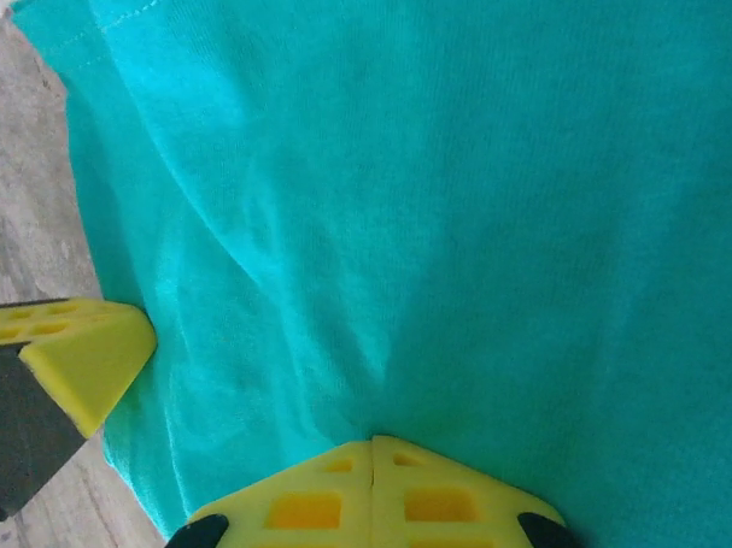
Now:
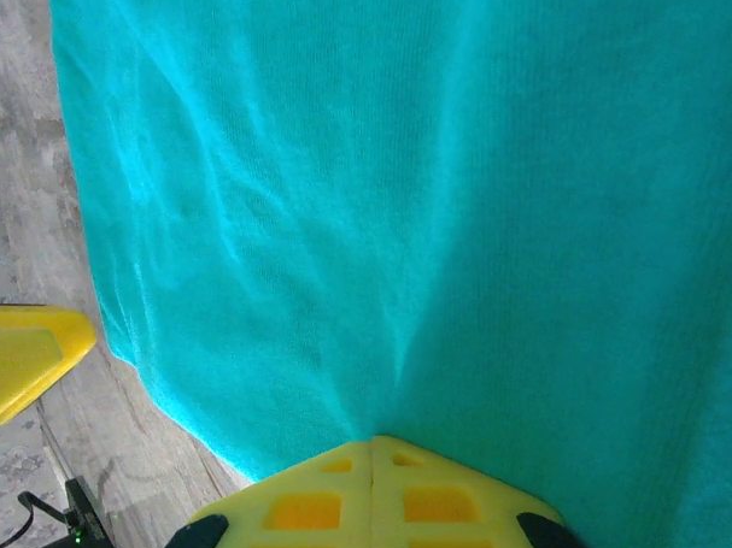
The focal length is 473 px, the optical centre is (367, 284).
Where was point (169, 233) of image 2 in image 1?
hidden
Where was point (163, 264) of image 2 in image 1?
hidden
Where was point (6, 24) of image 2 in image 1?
[9, 193]
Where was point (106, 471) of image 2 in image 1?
out of view
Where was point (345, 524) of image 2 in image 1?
on the gripper
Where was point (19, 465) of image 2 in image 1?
out of view
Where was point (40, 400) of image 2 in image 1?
[19, 514]
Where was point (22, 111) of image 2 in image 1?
[20, 269]
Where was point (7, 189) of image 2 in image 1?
out of view
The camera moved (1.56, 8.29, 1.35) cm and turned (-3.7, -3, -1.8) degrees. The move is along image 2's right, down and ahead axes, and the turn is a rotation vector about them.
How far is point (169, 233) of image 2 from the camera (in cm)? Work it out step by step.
Match in image 1: hidden, so can't triangulate
Estimated depth: about 14.3 cm
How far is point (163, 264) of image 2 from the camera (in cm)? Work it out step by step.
Match in image 1: hidden, so can't triangulate
Estimated depth: about 14.9 cm
